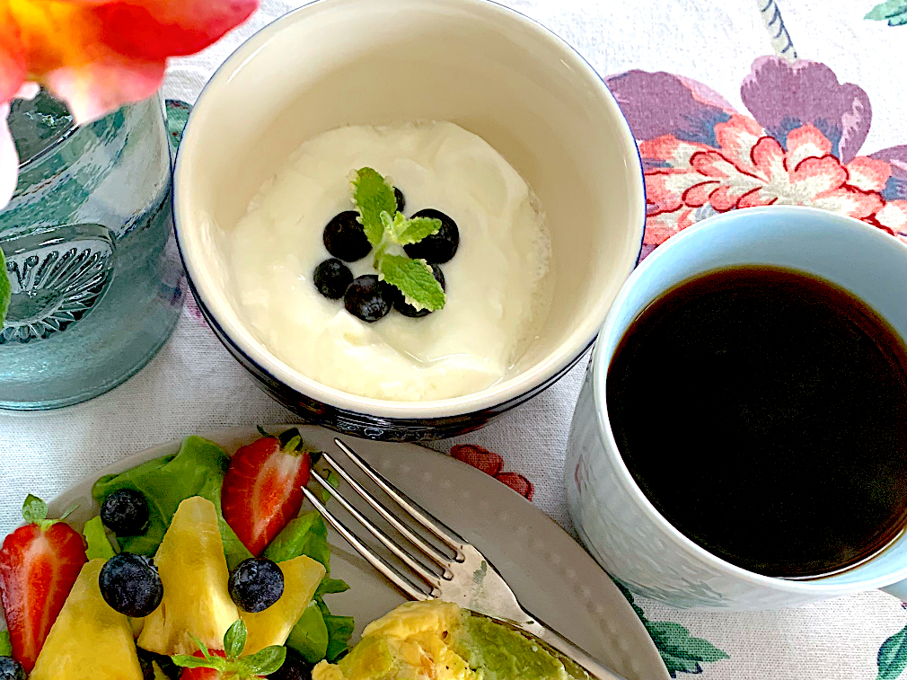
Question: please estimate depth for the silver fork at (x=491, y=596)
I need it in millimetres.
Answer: around 427mm

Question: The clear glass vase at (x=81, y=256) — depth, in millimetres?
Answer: around 373mm

